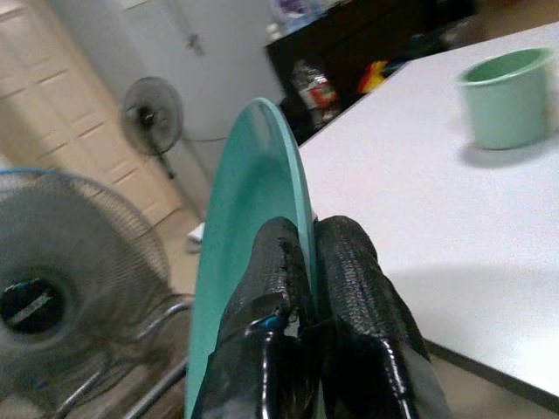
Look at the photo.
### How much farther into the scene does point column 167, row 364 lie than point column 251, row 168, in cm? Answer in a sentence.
The front-to-back separation from point column 251, row 168 back to point column 167, row 364 is 50.8 cm.

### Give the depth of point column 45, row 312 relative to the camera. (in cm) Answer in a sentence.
From where the picture was taken, point column 45, row 312 is about 57.2 cm away.

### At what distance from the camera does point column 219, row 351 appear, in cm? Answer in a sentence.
Point column 219, row 351 appears at a camera distance of 6.4 cm.

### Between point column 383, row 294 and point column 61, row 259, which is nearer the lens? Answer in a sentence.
Point column 61, row 259 and point column 383, row 294 differ in depth, and the closer of them is point column 383, row 294.

